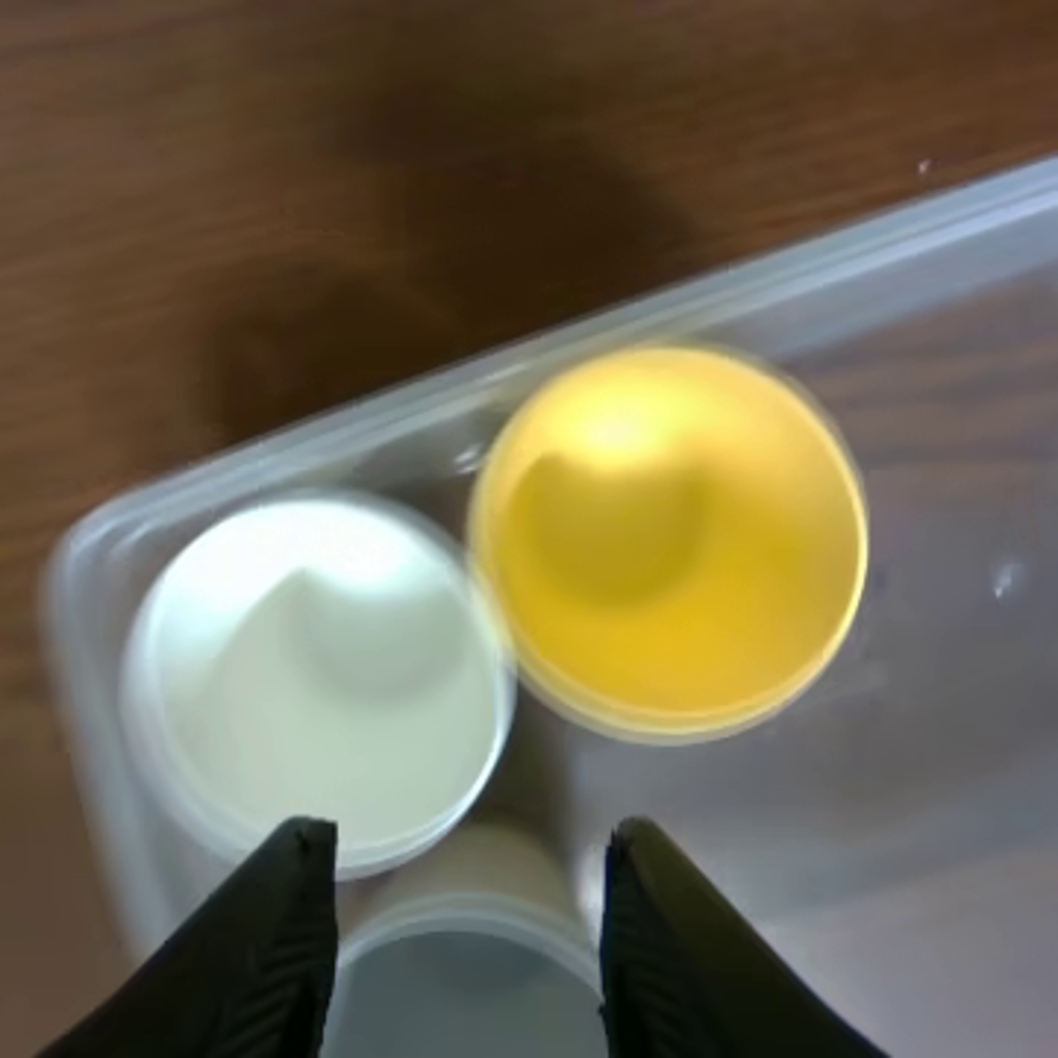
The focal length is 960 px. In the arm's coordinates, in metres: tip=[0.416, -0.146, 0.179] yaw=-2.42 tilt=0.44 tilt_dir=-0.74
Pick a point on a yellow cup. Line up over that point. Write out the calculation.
Yellow cup: pixel (665, 524)
Spot straight below the gripper: (472, 693)
Offset right in the image ≈ 0.040 m
Offset up in the image ≈ 0.034 m
Image right, in the arm's axes = (cos(yaw), sin(yaw)) = (cos(-2.42), sin(-2.42)) = (-0.751, -0.661)
Image up, in the arm's axes = (-sin(yaw), cos(yaw)) = (0.661, -0.751)
Move = offset right × image right + offset up × image up = 0.040 × (-0.751, -0.661) + 0.034 × (0.661, -0.751) = (-0.008, -0.052) m
Target = tip + move = (0.416, -0.146) + (-0.008, -0.052) = (0.408, -0.198) m
Length of the move = √((-0.008)² + (-0.052)²) = 0.053 m
Lined up to begin with (within 0.02 m)? 0.053 ≥ 0.02, so no
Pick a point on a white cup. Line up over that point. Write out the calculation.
White cup: pixel (318, 656)
Spot straight below the gripper: (472, 693)
Offset right in the image ≈ -0.032 m
Offset up in the image ≈ 0.006 m
Image right, in the arm's axes = (cos(yaw), sin(yaw)) = (cos(-2.42), sin(-2.42)) = (-0.751, -0.661)
Image up, in the arm's axes = (-sin(yaw), cos(yaw)) = (0.661, -0.751)
Move = offset right × image right + offset up × image up = -0.032 × (-0.751, -0.661) + 0.006 × (0.661, -0.751) = (0.028, 0.017) m
Target = tip + move = (0.416, -0.146) + (0.028, 0.017) = (0.444, -0.129) m
Length of the move = √(0.028² + 0.017²) = 0.033 m
Lined up to begin with (within 0.02 m)? 0.033 ≥ 0.02, so no
